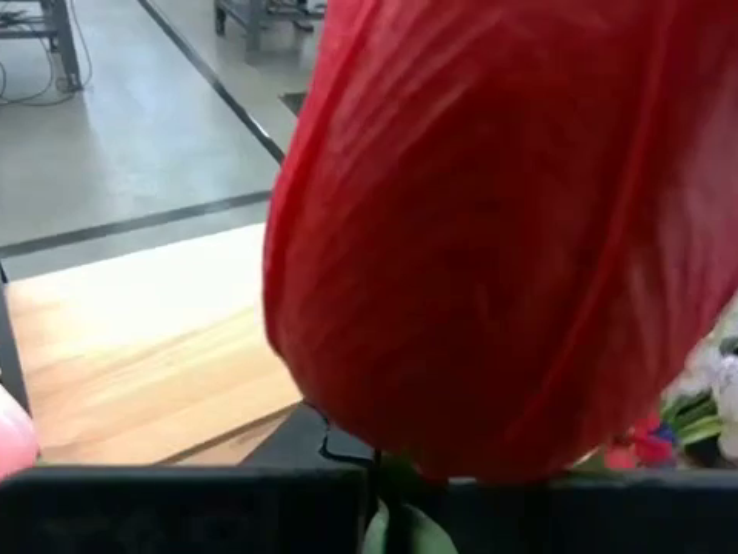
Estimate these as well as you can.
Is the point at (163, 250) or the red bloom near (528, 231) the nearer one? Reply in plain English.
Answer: Looking at the point at (163, 250) and the red bloom near (528, 231), what sits nearer the lens is the red bloom near (528, 231).
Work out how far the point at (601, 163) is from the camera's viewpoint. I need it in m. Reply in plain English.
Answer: From the lens, the point at (601, 163) is about 0.057 m away.
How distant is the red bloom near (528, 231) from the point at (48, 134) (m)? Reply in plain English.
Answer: As the crow flies, the point at (48, 134) to the red bloom near (528, 231) is 2.744 m.
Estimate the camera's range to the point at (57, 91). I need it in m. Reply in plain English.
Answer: The picture puts the point at (57, 91) at a depth of 2.522 m.
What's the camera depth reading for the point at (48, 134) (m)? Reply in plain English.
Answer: Measured from the camera, the point at (48, 134) is 2.232 m away.
